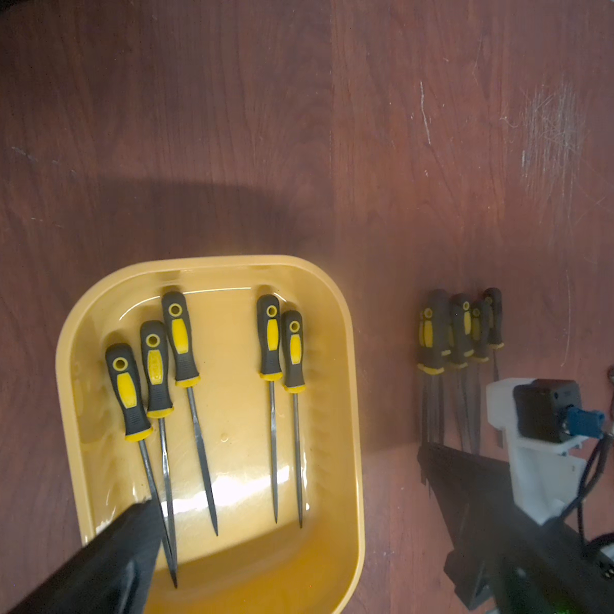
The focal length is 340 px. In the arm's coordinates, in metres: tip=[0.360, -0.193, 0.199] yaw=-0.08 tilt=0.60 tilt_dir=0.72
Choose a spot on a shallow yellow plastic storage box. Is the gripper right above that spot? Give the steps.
Shallow yellow plastic storage box: pixel (266, 566)
Spot straight below the gripper: (218, 373)
Gap right in the picture ~ 0.033 m
Gap up in the picture ~ -0.147 m
Picture right, in the arm's axes = (cos(yaw), sin(yaw)) = (cos(-0.08), sin(-0.08)) = (0.997, -0.080)
Picture up, in the arm's axes = (-sin(yaw), cos(yaw)) = (0.080, 0.997)
Move = gap right * picture right + gap up * picture up = 0.033 * (0.997, -0.080) + (-0.147) * (0.080, 0.997) = (0.021, -0.149) m
Goal = tip + move = (0.360, -0.193) + (0.021, -0.149) = (0.381, -0.342) m
Length of the move = sqrt(0.021**2 + (-0.149)**2) = 0.150 m
Lined up (within 0.02 m)? 0.150 >= 0.02, so no
